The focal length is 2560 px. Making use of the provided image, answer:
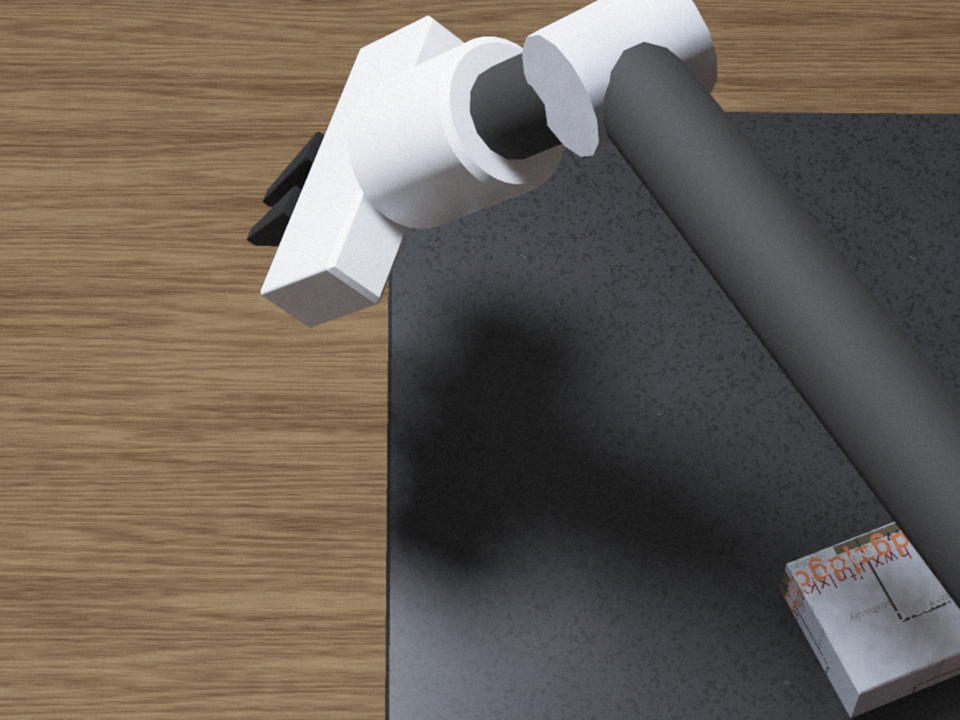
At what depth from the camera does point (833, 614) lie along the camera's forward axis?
1166 mm

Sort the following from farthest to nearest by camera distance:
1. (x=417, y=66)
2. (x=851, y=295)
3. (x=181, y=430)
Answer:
(x=181, y=430) → (x=417, y=66) → (x=851, y=295)

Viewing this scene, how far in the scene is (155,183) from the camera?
245.8 cm

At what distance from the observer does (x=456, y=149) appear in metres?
1.028

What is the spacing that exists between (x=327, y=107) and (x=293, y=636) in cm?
57.3

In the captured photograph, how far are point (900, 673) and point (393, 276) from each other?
0.327m

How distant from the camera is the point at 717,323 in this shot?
4.199 feet

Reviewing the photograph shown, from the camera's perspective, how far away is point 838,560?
46.47 inches

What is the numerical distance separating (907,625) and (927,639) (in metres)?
0.011

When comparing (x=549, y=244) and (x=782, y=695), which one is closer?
(x=782, y=695)

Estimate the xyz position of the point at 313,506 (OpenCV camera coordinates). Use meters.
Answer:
(-0.148, 0.130, 2.277)

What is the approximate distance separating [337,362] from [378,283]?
4.211 feet

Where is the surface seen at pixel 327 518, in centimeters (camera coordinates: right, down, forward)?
(-13.5, 14.1, 227.1)

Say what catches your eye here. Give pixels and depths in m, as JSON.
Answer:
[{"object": "box", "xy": [874, 618], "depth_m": 1.165}]

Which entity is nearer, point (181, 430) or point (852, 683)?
point (852, 683)

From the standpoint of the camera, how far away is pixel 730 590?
1.201 meters

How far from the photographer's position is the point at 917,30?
2584 millimetres

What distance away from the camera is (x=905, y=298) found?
1.291 m
